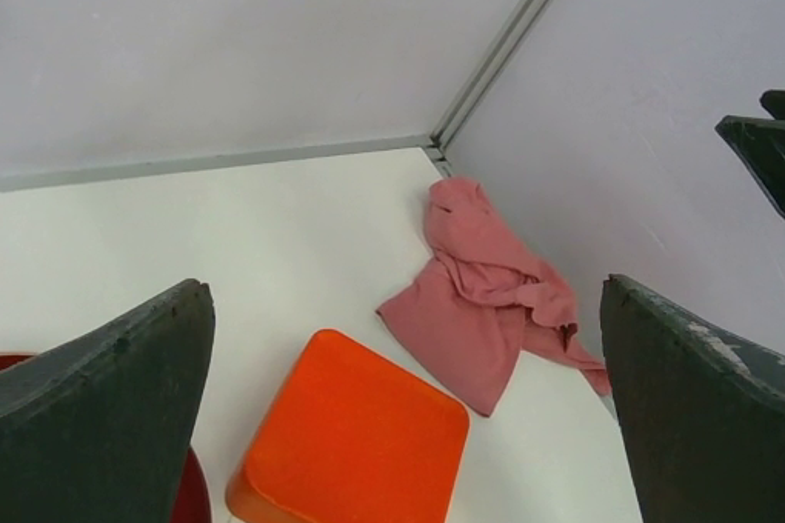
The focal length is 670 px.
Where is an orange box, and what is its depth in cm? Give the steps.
Location: (347, 474)
Opposite edges: (268, 414), (447, 511)
Size in the image = √((447 - 268)² + (511 - 414)²) = 204 px
Real size ≈ 18.4 cm
Distance = focal length · real size / size in the image = 670 · 18.4 / 204 = 60.4 cm
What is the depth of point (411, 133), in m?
1.091
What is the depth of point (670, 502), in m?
0.109
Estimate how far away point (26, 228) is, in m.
0.664
